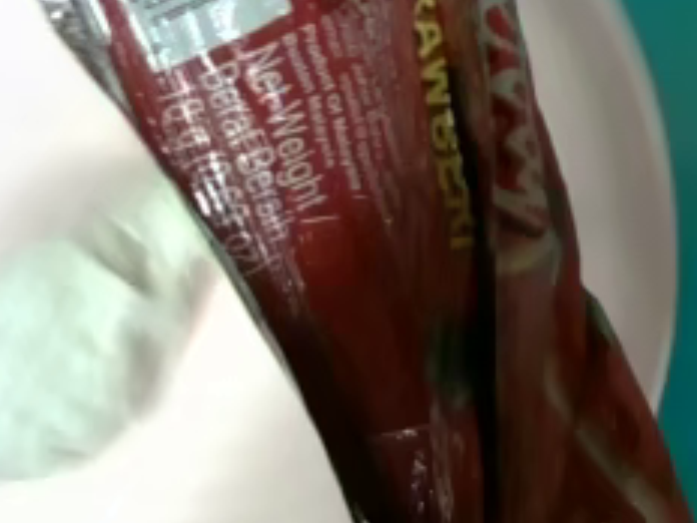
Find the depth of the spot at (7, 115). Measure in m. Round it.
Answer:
~0.18 meters
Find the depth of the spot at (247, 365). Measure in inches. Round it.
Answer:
~7 inches
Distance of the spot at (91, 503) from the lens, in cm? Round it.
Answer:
~18 centimeters
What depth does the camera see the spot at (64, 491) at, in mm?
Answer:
~186 millimeters
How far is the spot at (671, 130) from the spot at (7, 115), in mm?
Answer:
~116 millimeters
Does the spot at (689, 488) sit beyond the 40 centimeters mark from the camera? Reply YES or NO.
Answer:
NO
